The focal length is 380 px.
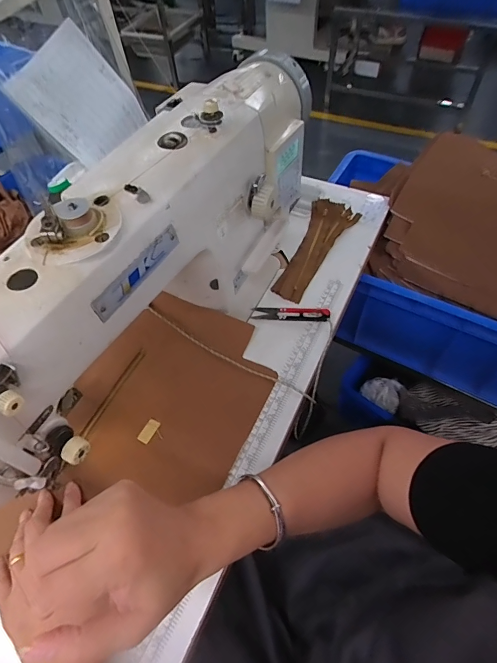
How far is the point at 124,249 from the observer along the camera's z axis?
31.0 centimetres

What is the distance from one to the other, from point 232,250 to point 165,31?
6.845ft

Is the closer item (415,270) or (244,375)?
(244,375)

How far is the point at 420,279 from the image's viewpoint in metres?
0.646

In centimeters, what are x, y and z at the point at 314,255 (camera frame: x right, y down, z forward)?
(9.8, -11.2, 55.9)

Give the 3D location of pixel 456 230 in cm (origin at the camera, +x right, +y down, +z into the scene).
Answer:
(35.6, -17.2, 64.8)

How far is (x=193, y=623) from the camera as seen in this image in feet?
1.114

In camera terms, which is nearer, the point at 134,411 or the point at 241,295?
the point at 134,411

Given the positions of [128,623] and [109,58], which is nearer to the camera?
[128,623]

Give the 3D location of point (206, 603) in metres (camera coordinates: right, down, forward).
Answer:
(-0.038, 0.249, 0.347)

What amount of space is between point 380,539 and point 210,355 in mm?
324

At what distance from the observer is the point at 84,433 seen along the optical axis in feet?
1.423

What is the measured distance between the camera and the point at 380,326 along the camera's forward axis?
705 millimetres

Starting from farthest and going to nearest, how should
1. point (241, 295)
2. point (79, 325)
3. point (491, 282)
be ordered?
point (491, 282) > point (241, 295) > point (79, 325)

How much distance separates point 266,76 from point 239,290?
262mm

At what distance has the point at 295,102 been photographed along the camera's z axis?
0.484 m

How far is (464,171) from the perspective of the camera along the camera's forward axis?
62.5 cm

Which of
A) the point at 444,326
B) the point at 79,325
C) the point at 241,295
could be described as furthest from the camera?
the point at 444,326

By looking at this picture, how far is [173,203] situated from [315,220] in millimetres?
320

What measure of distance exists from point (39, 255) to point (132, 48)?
97.70 inches

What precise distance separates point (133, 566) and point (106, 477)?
19.7cm

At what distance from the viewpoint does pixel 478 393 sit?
69.4 centimetres

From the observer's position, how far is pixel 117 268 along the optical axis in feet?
1.012
